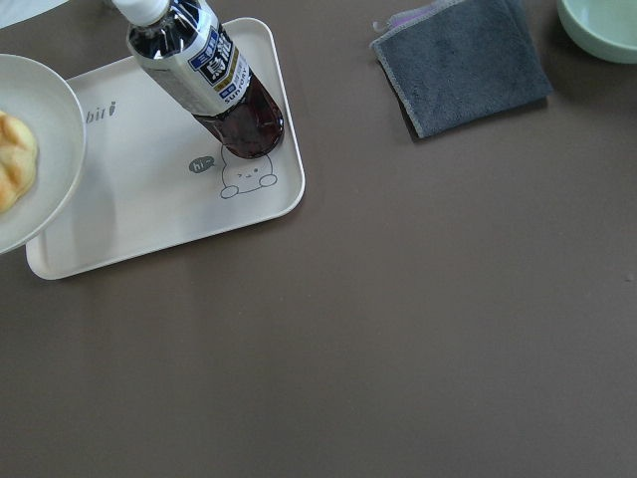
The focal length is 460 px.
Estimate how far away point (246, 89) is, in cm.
36.1
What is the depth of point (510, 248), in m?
0.40
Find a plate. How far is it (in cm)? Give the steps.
Pixel: (36, 95)
Edge pixels: (42, 65), (42, 229)
Span in the image = 229 - 65 = 164 px
Physical span ~ 15.8 cm
Distance from the camera = focal length * physical span / span in the image = 460 * 15.8 / 164 = 44.3 cm
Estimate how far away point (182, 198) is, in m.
0.47
